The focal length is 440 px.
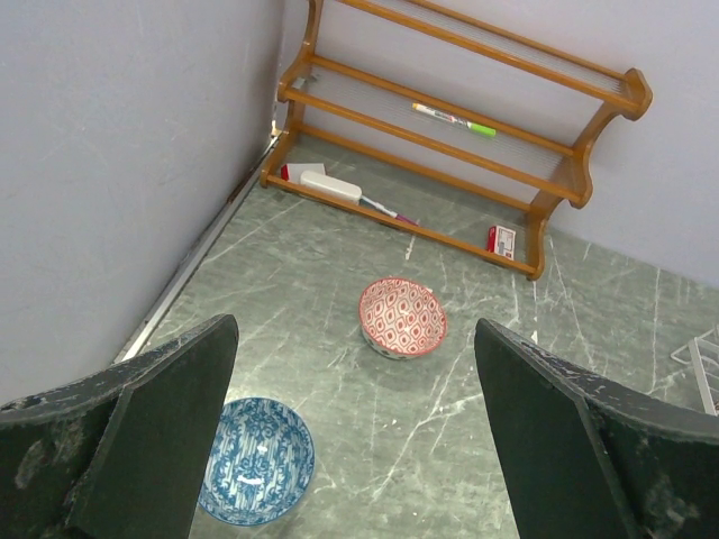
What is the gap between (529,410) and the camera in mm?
99

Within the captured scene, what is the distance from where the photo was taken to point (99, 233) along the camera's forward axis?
40.3 centimetres

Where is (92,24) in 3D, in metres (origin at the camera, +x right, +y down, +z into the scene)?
(-0.188, -0.176, 0.309)

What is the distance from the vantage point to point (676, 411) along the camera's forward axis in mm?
73

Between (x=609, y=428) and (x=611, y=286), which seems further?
(x=611, y=286)

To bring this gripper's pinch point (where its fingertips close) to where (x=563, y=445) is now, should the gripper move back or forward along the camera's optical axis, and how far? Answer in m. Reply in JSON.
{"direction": "back", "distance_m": 0.068}

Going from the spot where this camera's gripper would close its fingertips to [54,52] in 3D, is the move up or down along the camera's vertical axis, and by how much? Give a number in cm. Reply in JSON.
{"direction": "up", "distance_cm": 16.4}

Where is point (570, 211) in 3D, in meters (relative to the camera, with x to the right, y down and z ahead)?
(0.405, -0.116, 0.835)

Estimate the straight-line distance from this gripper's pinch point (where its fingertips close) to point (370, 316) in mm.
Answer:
451

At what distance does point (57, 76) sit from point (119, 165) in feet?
0.360

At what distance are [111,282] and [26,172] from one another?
178 mm

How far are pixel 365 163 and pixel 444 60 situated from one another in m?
0.224

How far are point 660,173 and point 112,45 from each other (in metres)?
0.811

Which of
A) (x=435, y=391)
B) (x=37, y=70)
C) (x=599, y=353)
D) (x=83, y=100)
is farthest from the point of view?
(x=599, y=353)

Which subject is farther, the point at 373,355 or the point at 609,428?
the point at 373,355

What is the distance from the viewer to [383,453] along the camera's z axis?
19.95 inches

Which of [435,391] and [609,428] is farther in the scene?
[435,391]

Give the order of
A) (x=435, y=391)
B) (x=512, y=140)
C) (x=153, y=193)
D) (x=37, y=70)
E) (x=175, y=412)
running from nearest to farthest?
(x=175, y=412) → (x=37, y=70) → (x=153, y=193) → (x=435, y=391) → (x=512, y=140)

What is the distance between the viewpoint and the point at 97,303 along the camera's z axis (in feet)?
1.448

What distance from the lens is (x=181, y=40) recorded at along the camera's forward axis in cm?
42.4

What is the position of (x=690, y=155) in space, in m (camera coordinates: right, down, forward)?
(0.540, -0.190, 0.706)

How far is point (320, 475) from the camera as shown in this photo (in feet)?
1.561

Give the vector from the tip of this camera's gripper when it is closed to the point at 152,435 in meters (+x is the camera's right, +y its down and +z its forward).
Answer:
(-0.046, 0.016, -0.056)

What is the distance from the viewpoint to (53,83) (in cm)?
29.4

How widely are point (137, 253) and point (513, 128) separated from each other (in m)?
0.609

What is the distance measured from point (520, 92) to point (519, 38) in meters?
0.090

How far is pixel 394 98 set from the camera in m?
0.740
